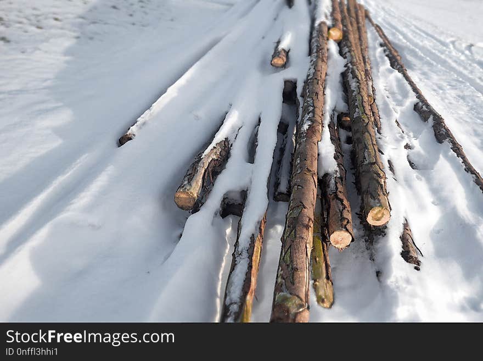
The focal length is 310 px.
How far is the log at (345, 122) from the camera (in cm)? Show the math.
Edge pixels: (345, 112), (346, 130)
True size ≈ 24.1 cm
Apparent size = √((346 − 345)² + (130 − 112)²) = 18 px
Depth = focal length × true size / apparent size = 310 × 24.1 / 18 = 415.1 cm
